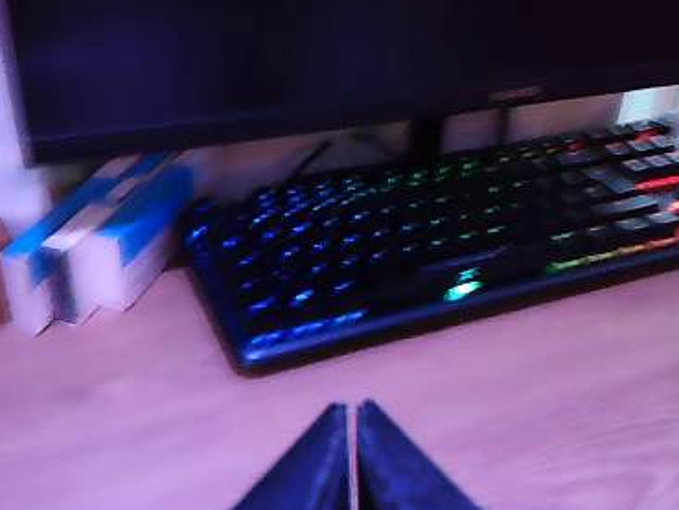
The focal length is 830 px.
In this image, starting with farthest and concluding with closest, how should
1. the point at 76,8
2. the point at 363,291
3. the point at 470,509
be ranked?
the point at 363,291, the point at 76,8, the point at 470,509

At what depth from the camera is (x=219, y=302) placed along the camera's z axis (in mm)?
448

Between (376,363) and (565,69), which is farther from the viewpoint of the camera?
(565,69)

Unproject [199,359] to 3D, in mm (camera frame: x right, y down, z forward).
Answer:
(-77, 58, 454)

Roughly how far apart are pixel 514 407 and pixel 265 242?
0.542ft

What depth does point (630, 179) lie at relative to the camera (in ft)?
1.840

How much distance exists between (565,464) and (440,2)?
0.812ft

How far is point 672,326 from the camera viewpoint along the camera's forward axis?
19.35 inches

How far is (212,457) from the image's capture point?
39.5 centimetres

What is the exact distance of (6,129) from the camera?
1.579ft

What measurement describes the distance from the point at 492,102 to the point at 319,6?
131 mm

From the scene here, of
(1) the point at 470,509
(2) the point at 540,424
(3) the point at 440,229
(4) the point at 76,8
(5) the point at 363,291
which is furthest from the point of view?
(3) the point at 440,229

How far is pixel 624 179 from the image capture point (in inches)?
21.90

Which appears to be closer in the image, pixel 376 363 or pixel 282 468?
pixel 282 468

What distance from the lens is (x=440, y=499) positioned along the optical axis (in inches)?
3.75

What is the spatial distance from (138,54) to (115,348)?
0.531 feet

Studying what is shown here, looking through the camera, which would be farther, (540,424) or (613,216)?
(613,216)

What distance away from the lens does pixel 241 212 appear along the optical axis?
506 millimetres

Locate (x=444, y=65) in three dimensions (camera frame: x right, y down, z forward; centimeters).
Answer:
(6.0, -10.8, 47.4)

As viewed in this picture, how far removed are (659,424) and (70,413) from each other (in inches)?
11.63

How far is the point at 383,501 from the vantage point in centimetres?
9.6

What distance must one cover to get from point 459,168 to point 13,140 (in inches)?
11.10

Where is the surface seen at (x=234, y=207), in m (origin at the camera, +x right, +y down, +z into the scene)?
(-0.065, -0.030, 0.514)
